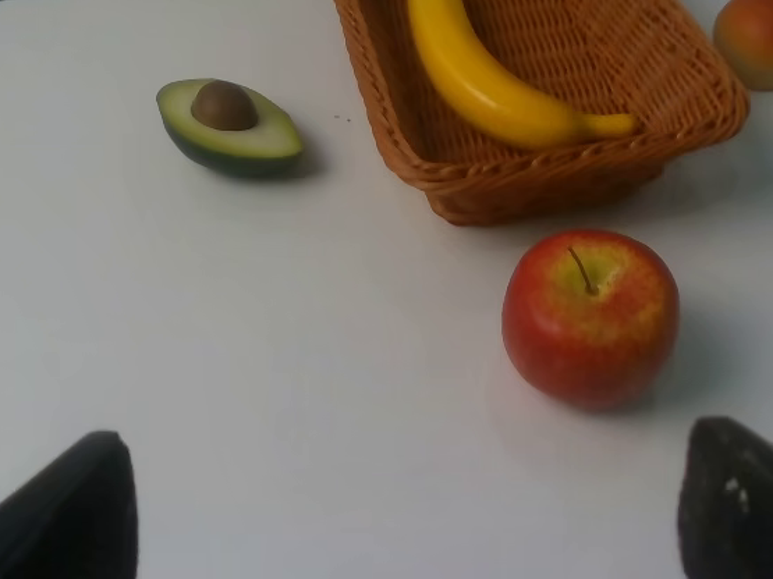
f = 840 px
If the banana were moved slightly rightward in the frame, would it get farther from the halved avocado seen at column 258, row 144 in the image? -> yes
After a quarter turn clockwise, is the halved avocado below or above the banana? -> above
